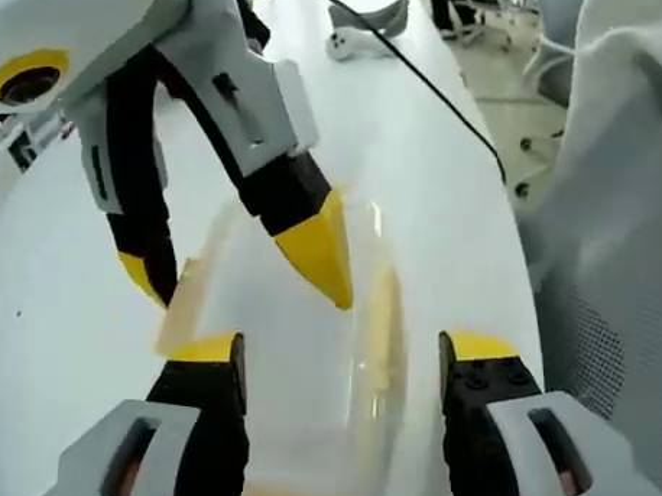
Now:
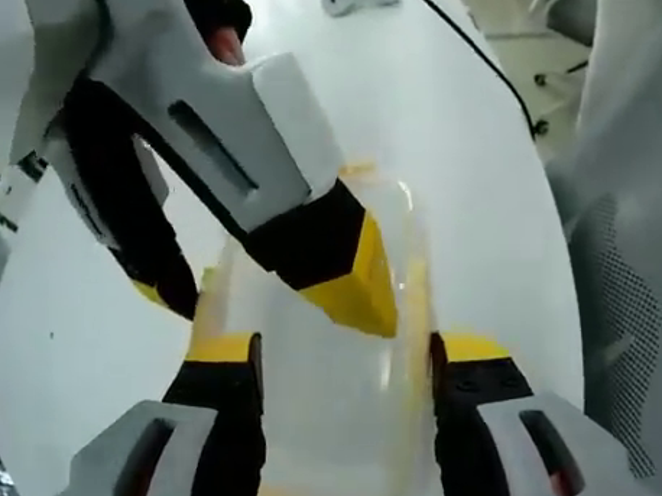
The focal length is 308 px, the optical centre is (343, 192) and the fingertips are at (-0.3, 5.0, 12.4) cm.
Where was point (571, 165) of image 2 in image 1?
[538, 210]
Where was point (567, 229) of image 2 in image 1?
[532, 270]
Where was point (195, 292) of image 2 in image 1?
[175, 280]
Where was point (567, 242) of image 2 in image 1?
[531, 280]
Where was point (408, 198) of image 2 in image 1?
[376, 216]
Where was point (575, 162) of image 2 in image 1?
[543, 206]
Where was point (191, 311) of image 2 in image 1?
[168, 298]
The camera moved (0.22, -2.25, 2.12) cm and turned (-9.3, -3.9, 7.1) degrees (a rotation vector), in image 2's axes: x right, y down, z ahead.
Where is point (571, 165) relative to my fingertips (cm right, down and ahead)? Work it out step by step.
Match in image 1: (538, 210)
Lens distortion: too large to triangulate
Depth by eye: about 18.4 cm
Right of the camera: about 17.2 cm
Down from the camera: about -2.0 cm
Offset = (right, down, depth) - fingertips = (17.2, -2.0, 18.4) - (-0.3, 5.0, 12.4) = (17.5, -7.0, 6.0) cm
Between the fingers? no
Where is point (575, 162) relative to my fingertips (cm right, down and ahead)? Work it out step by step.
Match in image 1: (543, 206)
Lens distortion: too large to triangulate
Depth by eye: about 17.9 cm
Right of the camera: about 17.2 cm
Down from the camera: about -2.2 cm
Offset = (right, down, depth) - fingertips = (17.2, -2.2, 17.9) - (-0.3, 5.0, 12.4) = (17.5, -7.2, 5.5) cm
Between the fingers? no
